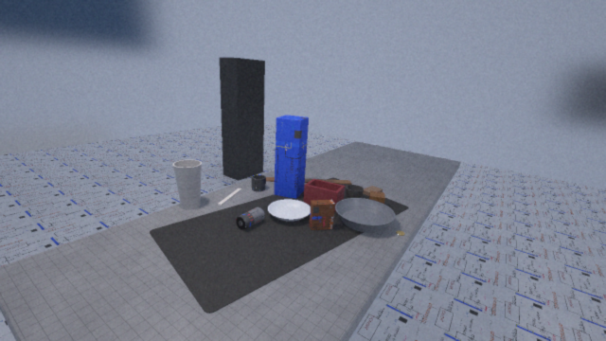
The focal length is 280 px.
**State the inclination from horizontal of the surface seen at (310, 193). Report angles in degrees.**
90 deg

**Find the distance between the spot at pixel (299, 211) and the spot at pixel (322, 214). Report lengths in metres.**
0.10 m

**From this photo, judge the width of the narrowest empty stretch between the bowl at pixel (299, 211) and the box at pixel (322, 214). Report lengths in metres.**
0.01 m

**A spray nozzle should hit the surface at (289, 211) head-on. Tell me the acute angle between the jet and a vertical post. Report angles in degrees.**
3 deg

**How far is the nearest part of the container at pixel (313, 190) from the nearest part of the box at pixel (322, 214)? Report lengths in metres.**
0.07 m

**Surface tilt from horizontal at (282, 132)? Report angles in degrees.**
90 deg

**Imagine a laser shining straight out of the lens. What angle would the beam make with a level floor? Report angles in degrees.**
19 deg

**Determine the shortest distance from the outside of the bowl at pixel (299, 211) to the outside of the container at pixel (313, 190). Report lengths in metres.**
0.03 m

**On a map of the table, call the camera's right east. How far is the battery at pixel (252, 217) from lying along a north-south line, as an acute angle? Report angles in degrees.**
34 deg

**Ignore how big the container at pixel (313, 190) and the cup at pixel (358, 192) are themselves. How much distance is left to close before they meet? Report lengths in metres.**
0.02 m

